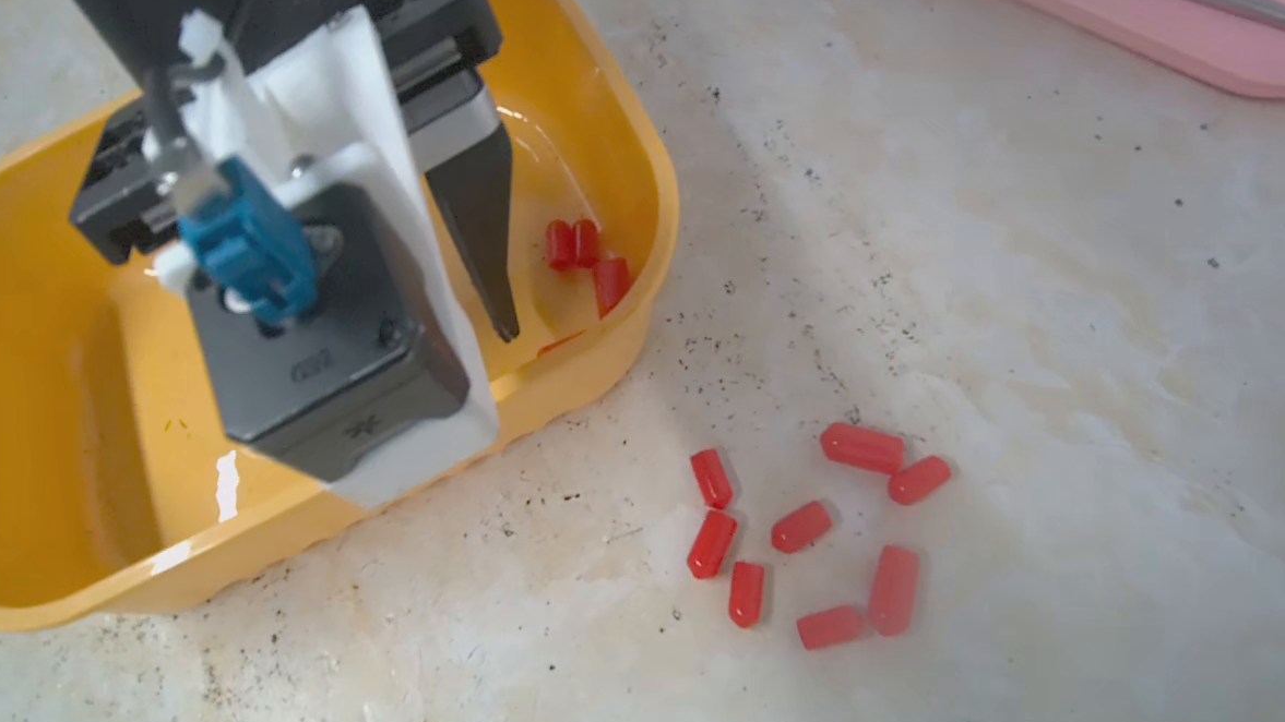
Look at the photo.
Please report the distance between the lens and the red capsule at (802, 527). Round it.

9 in

